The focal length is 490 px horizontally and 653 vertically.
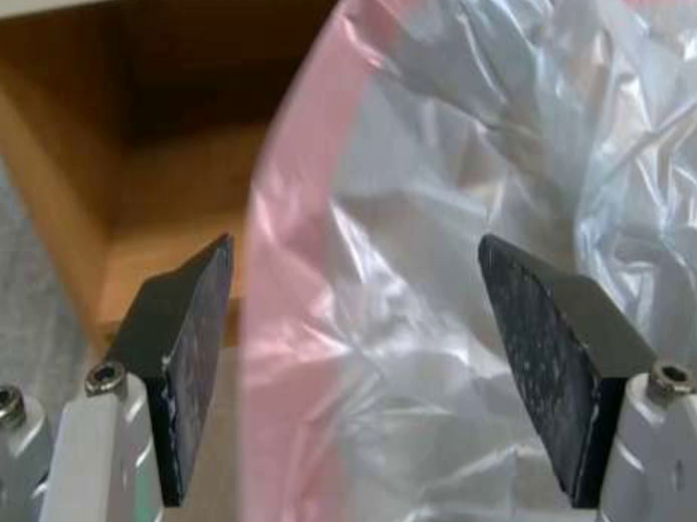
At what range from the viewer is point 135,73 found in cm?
58.5

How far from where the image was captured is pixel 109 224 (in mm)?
454

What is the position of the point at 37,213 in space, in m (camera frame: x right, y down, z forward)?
(-0.218, -0.025, 0.328)

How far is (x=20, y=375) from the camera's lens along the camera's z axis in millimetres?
460

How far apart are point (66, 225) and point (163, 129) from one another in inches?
7.94

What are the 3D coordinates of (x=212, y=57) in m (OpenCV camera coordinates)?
(-0.171, -0.192, 0.604)

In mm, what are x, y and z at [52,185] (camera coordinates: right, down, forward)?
(-219, -42, 348)

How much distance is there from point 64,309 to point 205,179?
185 mm

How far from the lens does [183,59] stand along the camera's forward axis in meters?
0.596

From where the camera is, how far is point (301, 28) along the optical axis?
61.0 cm

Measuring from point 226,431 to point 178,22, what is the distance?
1.209 feet

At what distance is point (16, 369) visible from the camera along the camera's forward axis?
0.463m

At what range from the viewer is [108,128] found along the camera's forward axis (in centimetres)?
47.8

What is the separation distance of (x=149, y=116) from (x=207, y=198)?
139 millimetres

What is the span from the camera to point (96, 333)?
408 mm

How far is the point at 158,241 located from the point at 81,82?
0.412ft

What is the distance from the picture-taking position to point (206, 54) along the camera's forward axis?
600mm
